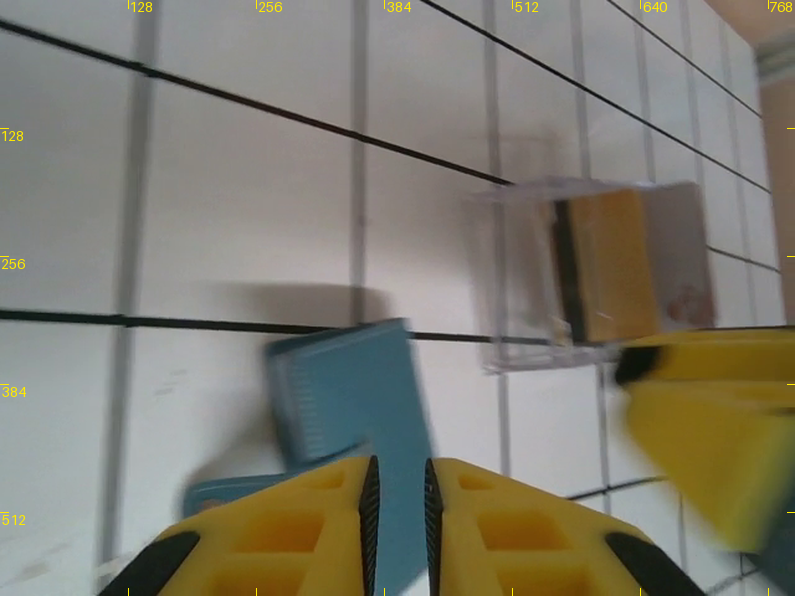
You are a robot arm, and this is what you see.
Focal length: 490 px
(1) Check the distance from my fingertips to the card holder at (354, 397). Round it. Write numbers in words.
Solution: ten centimetres
